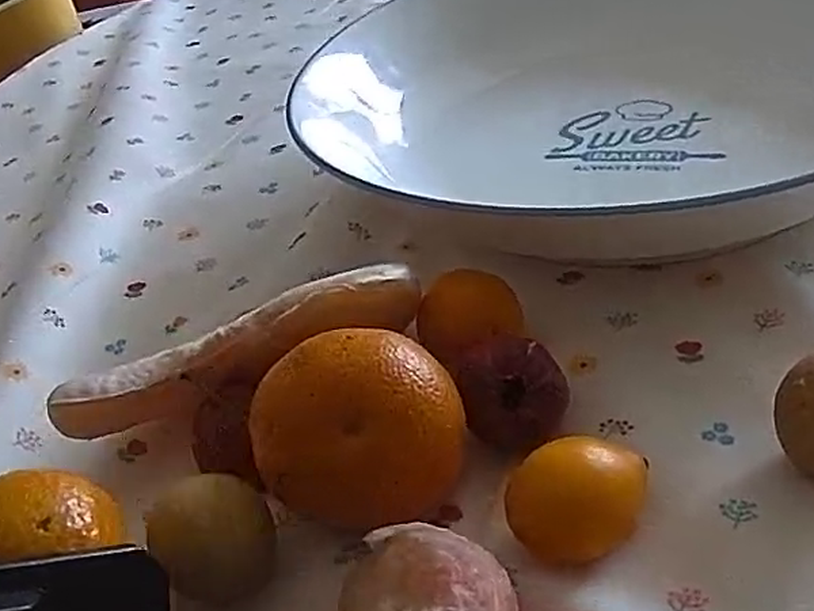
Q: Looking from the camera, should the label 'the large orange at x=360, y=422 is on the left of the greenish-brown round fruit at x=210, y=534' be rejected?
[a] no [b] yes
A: b
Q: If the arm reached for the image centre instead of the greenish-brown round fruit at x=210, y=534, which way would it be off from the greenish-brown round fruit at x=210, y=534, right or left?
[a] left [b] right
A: b
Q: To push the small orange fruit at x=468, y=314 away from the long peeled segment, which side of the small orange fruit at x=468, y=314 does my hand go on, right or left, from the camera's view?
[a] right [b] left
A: b
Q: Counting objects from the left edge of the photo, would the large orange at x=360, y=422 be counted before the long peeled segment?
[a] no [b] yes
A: a
